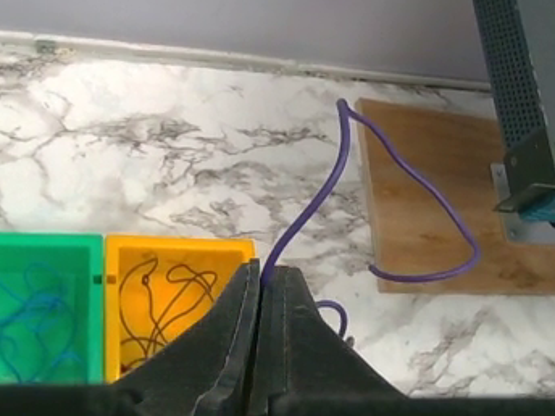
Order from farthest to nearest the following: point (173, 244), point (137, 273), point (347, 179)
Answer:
point (347, 179) > point (137, 273) > point (173, 244)

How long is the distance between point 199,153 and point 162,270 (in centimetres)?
13.4

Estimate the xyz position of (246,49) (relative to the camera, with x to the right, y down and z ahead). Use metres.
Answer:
(-0.034, -0.172, 0.685)

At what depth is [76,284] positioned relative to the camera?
52.4 centimetres

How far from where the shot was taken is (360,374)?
8.2 centimetres

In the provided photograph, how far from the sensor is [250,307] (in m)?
0.112

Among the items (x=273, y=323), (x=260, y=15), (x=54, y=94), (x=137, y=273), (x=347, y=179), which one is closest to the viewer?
(x=273, y=323)

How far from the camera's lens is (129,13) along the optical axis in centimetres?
60.1

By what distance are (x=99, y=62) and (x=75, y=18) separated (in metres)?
0.045

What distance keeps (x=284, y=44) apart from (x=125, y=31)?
0.554 feet

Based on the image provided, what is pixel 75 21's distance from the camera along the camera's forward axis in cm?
60.2

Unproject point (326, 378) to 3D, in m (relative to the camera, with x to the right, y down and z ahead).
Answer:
(0.006, 0.022, 0.081)

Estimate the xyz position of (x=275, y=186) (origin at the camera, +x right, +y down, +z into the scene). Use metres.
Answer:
(-0.002, -0.022, 0.642)

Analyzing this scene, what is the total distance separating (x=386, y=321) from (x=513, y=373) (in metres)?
0.164

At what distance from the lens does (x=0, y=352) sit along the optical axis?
19.37 inches

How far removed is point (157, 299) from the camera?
1.802 feet

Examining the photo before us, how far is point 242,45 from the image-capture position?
0.677m

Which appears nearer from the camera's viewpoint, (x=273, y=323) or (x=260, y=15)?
(x=273, y=323)

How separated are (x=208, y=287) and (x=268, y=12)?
0.279m

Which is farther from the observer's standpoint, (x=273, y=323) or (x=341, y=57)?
(x=341, y=57)

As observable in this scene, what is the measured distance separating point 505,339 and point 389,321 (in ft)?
0.489

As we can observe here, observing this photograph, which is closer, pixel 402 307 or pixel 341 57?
pixel 402 307

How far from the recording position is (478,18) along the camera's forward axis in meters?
0.456
